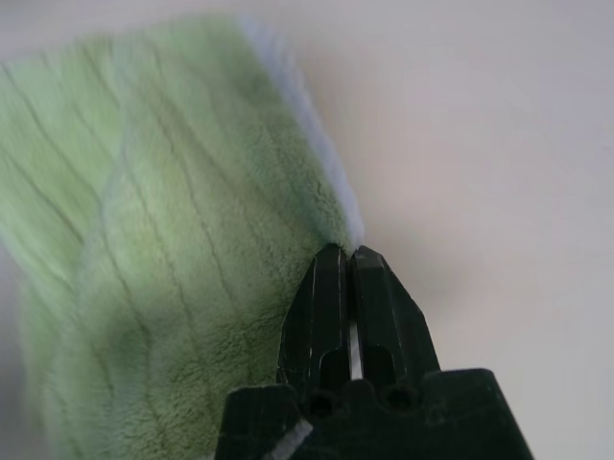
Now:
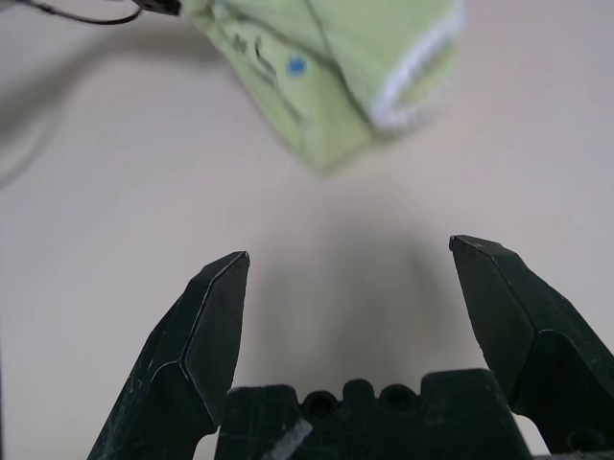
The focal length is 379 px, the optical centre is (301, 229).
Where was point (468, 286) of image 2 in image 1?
on the gripper
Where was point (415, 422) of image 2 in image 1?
on the gripper
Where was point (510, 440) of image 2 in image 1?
on the gripper
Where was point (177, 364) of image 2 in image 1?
on the gripper
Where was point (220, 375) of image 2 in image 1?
on the gripper
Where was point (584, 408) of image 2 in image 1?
on the gripper
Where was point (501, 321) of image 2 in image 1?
on the gripper
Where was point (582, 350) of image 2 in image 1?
on the gripper
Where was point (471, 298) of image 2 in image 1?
on the gripper
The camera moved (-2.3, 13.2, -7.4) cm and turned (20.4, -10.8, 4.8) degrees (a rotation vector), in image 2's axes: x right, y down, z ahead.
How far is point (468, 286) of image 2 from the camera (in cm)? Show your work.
Match in image 1: it moves with the camera, so can't triangulate
Estimated depth ≈ 11.3 cm
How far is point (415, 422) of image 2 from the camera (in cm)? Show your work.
Match in image 1: it moves with the camera, so can't triangulate
Estimated depth ≈ 5.6 cm
